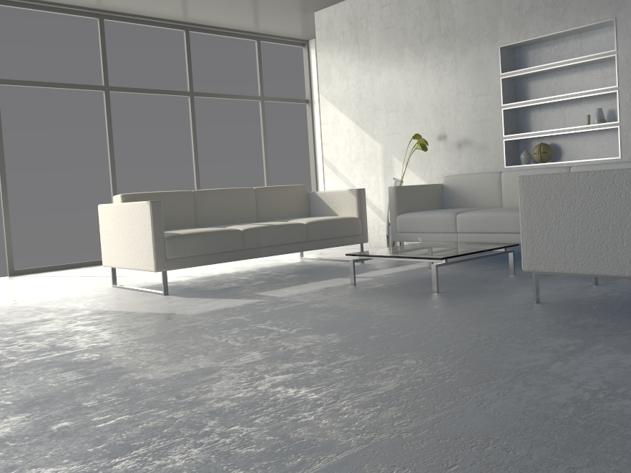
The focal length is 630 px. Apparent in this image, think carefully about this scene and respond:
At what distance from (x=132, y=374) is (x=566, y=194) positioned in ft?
6.22

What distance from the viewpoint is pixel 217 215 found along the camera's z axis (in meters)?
4.87

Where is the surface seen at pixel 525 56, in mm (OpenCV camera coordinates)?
(1728, -1478, 5188)

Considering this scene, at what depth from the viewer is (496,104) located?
5.19m

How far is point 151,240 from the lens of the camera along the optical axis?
12.8 feet

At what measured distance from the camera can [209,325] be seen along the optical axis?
2.92m

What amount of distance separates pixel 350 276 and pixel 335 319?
103cm

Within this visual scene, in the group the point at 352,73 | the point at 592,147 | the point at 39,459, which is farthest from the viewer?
the point at 352,73

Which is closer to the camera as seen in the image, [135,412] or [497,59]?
[135,412]

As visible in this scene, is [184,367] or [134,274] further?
[134,274]

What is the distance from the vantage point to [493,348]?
7.18 ft

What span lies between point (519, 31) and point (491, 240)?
70.5 inches

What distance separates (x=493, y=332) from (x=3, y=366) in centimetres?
185

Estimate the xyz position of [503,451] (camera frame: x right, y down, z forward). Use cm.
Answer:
(40, 46, 135)

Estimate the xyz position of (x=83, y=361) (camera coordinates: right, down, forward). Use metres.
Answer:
(-0.87, 0.47, 2.39)

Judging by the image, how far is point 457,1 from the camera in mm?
5377

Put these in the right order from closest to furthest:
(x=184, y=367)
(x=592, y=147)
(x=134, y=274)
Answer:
(x=184, y=367) < (x=592, y=147) < (x=134, y=274)

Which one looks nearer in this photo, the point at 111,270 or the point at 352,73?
the point at 111,270

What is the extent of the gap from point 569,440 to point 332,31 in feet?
19.0

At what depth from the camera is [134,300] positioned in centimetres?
380

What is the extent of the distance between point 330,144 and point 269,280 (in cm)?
277

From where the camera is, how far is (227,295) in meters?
3.77

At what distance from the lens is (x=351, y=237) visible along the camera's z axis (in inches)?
197
